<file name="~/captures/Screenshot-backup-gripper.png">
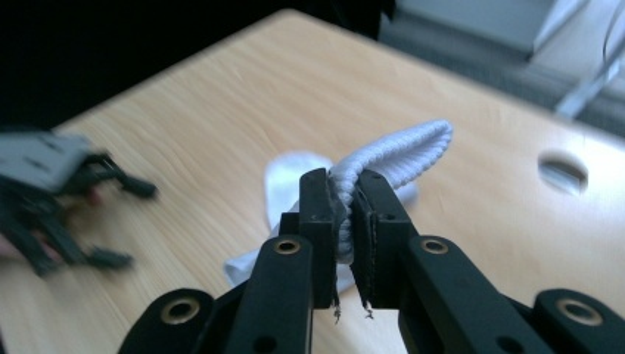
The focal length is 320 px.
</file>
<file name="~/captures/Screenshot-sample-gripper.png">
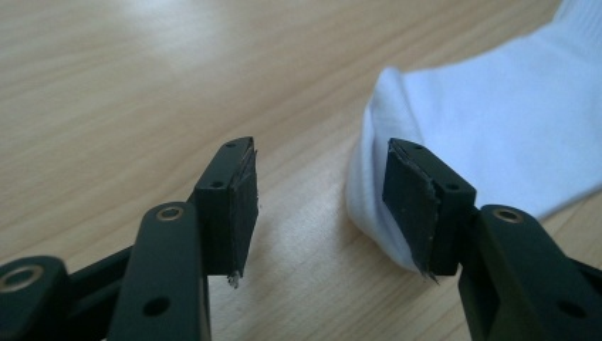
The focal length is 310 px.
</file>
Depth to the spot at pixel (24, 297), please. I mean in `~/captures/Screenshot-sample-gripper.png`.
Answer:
5.2cm
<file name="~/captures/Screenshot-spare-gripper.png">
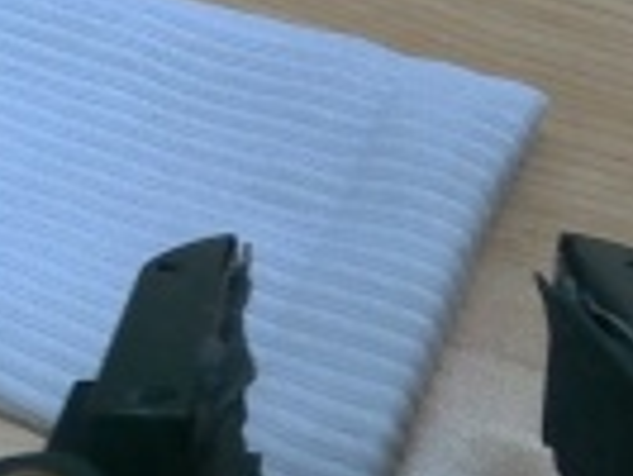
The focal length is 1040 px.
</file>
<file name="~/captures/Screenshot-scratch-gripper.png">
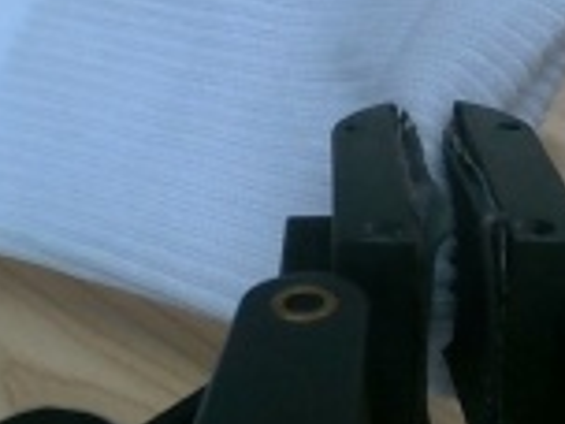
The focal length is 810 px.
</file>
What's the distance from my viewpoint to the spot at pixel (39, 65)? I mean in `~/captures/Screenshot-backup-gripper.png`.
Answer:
71.9cm
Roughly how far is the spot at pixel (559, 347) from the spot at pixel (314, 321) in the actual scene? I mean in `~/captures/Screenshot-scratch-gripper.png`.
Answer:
2.5cm
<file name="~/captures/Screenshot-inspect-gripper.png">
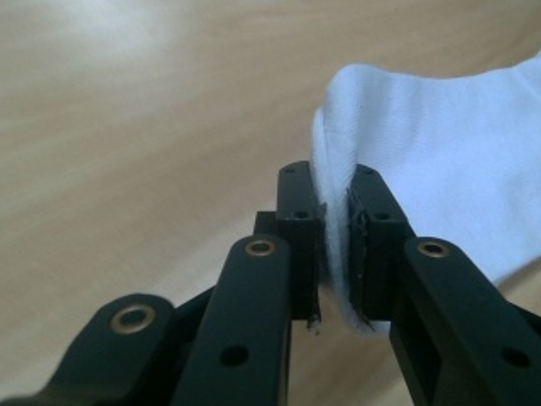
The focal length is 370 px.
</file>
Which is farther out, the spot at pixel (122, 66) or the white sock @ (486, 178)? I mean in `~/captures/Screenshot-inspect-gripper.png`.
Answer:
the spot at pixel (122, 66)
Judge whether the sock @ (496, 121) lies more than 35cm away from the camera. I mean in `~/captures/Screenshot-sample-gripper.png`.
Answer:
nope
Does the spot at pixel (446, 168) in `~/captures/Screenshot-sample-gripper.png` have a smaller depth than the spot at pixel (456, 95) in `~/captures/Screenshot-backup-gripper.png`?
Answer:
yep
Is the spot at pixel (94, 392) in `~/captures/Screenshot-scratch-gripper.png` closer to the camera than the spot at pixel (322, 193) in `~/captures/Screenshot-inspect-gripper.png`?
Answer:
nope
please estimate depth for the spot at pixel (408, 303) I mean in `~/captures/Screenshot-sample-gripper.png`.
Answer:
11.3cm
